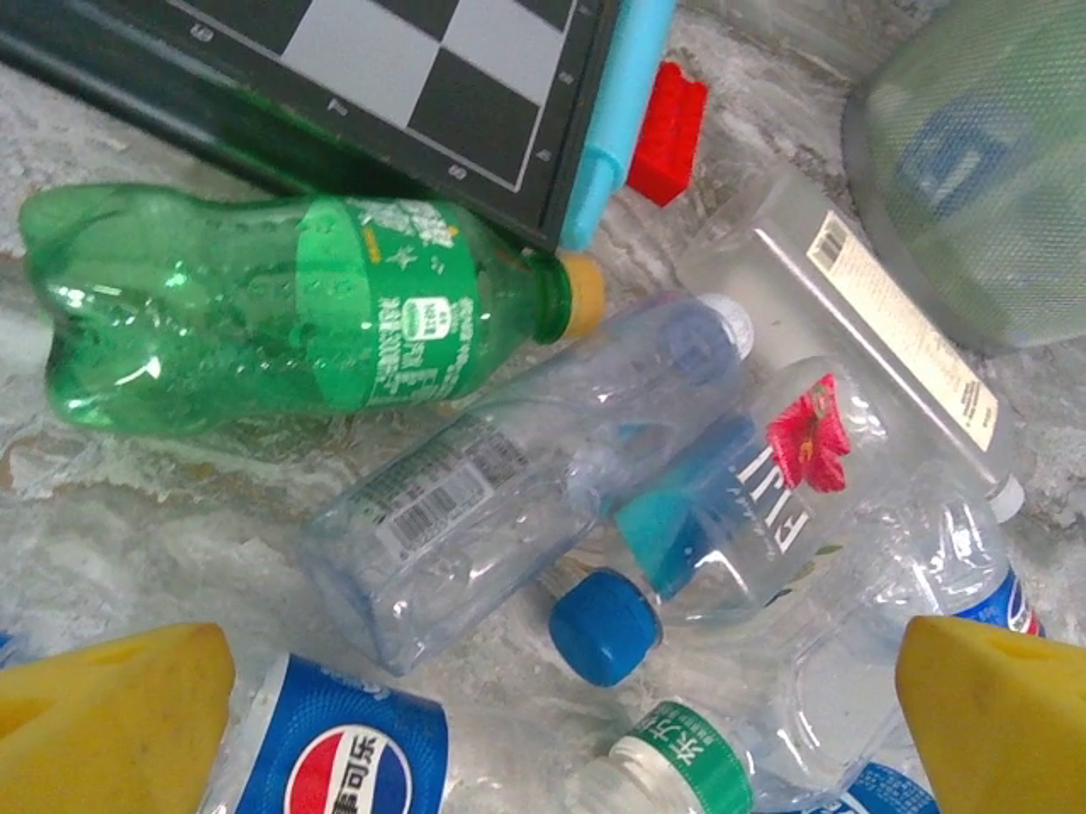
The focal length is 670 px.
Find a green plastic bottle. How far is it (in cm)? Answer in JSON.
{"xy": [206, 314], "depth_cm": 14.7}
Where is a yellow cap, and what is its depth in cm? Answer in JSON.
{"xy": [582, 270], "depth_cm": 22.7}
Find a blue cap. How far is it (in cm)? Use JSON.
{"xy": [604, 626], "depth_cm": 19.7}
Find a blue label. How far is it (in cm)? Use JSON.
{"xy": [352, 747], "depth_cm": 14.4}
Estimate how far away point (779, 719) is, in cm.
20.1
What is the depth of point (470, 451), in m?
0.177
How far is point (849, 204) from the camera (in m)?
0.399
